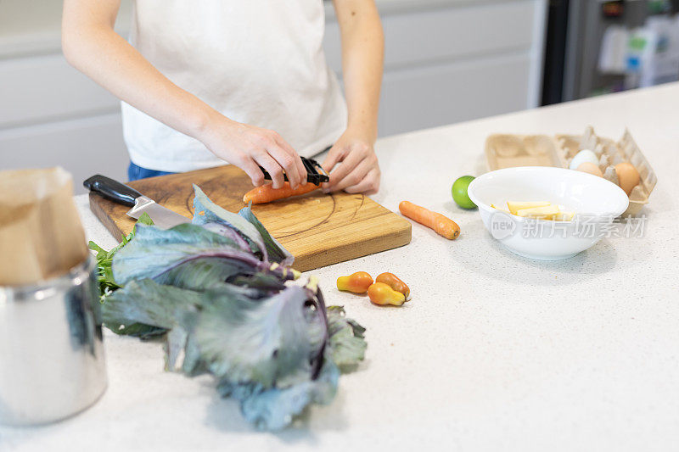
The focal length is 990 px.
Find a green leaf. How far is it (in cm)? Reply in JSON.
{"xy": [172, 251], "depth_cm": 114.8}
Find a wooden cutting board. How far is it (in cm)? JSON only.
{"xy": [283, 219], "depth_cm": 149.6}
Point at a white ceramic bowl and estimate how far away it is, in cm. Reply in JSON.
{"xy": [552, 190], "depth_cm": 146.5}
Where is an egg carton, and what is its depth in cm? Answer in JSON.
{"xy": [569, 150], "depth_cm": 170.8}
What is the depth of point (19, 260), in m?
1.03
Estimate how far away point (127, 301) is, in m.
1.16
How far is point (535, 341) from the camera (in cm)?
121.9
